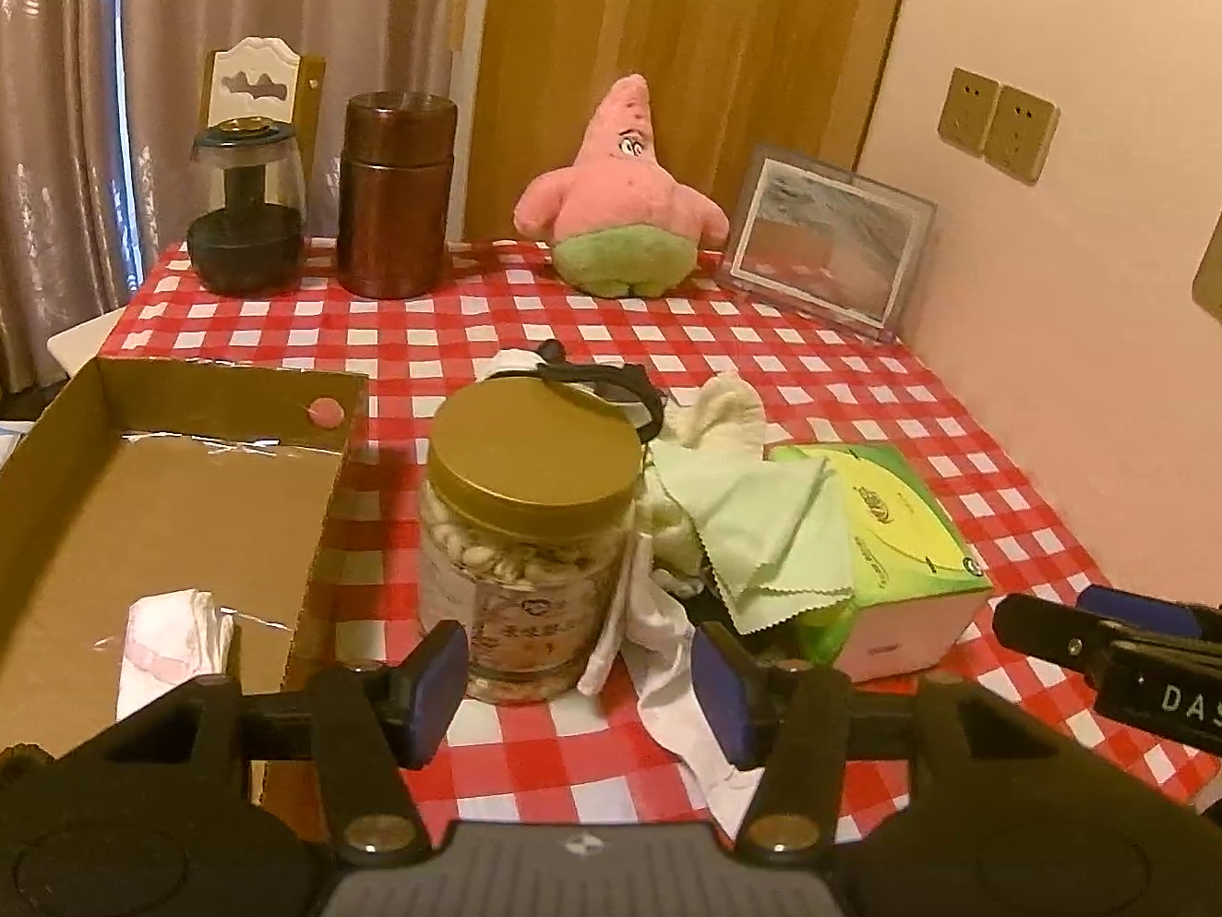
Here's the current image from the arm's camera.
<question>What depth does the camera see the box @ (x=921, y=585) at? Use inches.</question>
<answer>12.6 inches</answer>
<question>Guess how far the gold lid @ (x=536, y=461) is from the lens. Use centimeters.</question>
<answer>28.1 centimeters</answer>
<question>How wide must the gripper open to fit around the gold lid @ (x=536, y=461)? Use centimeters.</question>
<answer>8.8 centimeters</answer>
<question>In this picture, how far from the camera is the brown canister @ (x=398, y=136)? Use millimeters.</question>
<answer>558 millimeters</answer>
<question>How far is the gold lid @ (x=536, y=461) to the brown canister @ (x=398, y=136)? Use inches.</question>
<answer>17.0 inches</answer>
